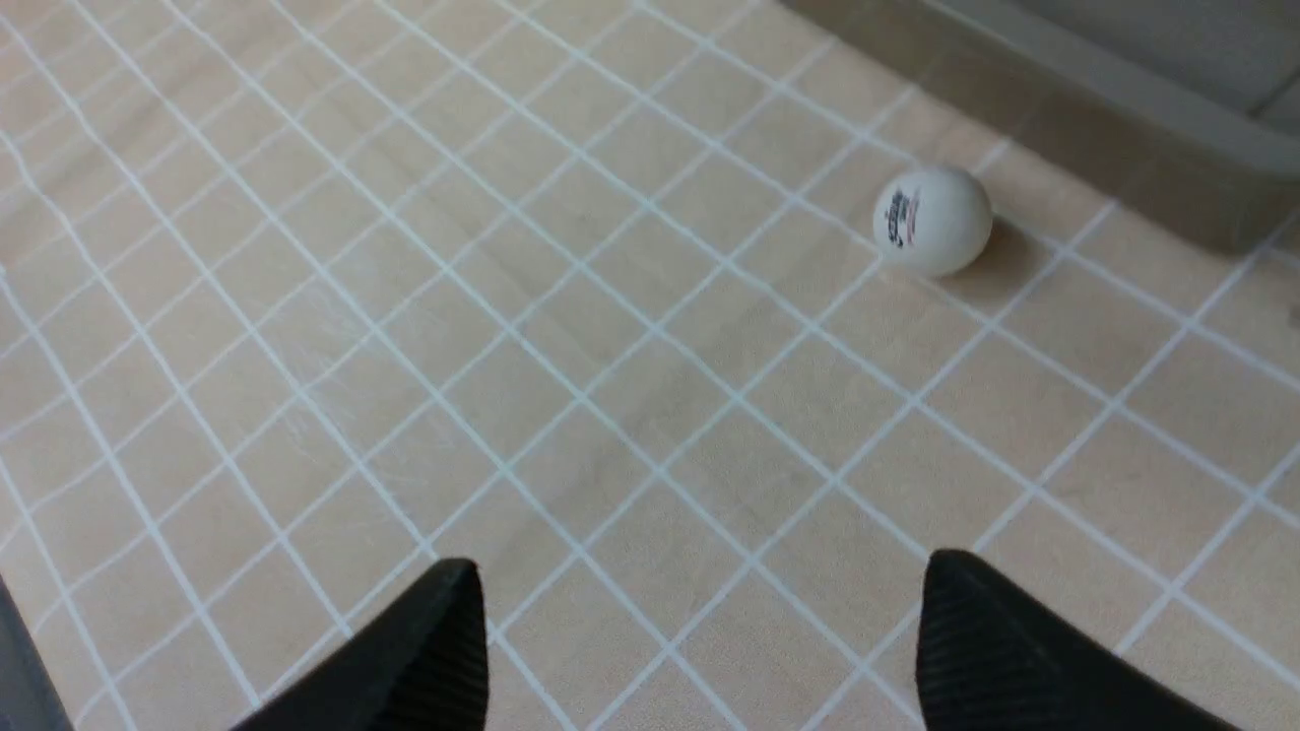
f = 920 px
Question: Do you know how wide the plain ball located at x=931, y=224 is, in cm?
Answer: 3.9 centimeters

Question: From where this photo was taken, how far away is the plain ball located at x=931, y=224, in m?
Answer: 0.309 meters

